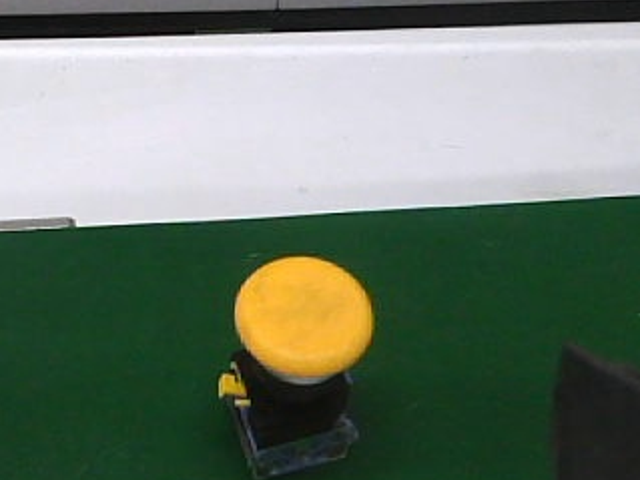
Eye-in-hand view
Ignore everything else; how wide is the yellow button seen at (303,314) in m?
0.037 m
What is the distance between the camera and the yellow button seen at (303,314) in m?
0.271 m
